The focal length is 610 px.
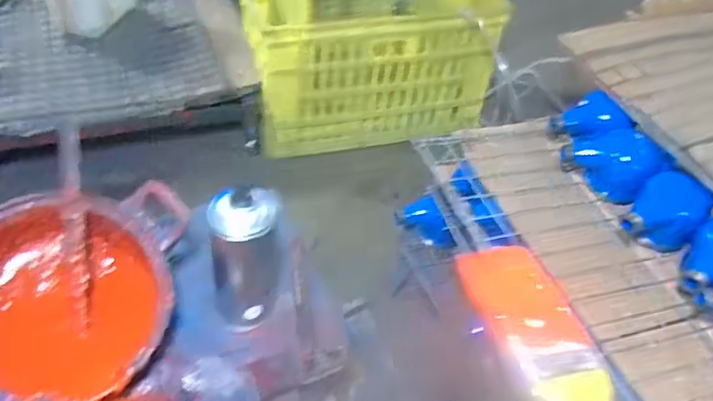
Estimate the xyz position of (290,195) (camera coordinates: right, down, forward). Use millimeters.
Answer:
(-134, -11, 1226)

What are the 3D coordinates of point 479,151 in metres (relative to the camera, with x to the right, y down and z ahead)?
(0.170, -0.068, 0.839)

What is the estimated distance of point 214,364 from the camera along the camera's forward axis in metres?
0.615

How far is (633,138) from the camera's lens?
789 mm

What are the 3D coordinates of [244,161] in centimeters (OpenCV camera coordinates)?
(-22.4, -7.7, 121.5)

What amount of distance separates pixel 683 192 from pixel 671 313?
0.154 m

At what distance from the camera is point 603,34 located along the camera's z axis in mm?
904

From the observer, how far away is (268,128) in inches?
46.97

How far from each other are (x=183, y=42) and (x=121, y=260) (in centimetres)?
73.9

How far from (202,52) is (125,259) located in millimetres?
705

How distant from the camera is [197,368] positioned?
0.608 metres

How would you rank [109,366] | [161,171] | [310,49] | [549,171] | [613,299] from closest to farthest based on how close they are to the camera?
[109,366]
[613,299]
[549,171]
[310,49]
[161,171]

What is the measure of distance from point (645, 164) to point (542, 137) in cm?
14.7

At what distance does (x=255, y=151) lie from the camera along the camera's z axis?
120.6 centimetres

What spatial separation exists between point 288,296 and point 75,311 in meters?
0.216

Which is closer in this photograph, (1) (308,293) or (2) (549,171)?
(1) (308,293)

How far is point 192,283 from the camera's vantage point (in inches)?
26.84

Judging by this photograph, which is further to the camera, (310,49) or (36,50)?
(36,50)

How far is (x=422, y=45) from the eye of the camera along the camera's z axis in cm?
115.9

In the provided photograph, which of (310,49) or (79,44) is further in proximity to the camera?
(79,44)

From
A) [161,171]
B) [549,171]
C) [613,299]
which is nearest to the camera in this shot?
[613,299]

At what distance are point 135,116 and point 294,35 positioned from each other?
0.332m

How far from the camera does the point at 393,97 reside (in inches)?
48.61
